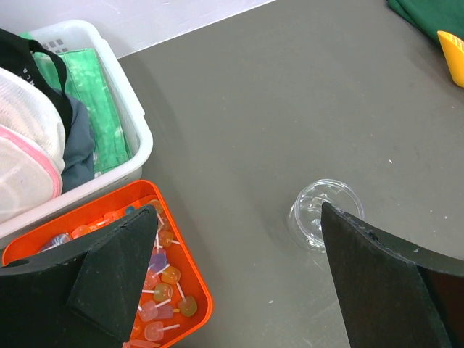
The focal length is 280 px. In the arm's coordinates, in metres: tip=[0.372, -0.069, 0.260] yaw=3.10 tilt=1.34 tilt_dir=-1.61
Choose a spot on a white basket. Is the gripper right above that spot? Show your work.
White basket: at (69, 35)
Where the gripper would land: (239, 274)
Gap right in the image ≈ -0.241 m
Gap up in the image ≈ 0.305 m
Image right, in the arm's axes = (cos(yaw), sin(yaw)) = (cos(3.10), sin(3.10)) = (-0.999, 0.042)
Image up, in the arm's axes = (-sin(yaw), cos(yaw)) = (-0.042, -0.999)
Move = gap right × image right + gap up × image up = -0.241 × (-0.999, 0.042) + 0.305 × (-0.042, -0.999) = (0.228, -0.315) m
New position = tip + move = (0.372, -0.069) + (0.228, -0.315) = (0.600, -0.384) m
Distance to move = √(0.228² + (-0.315)²) = 0.389 m
Lined up (within 0.02 m)? 0.389 ≥ 0.02, so no
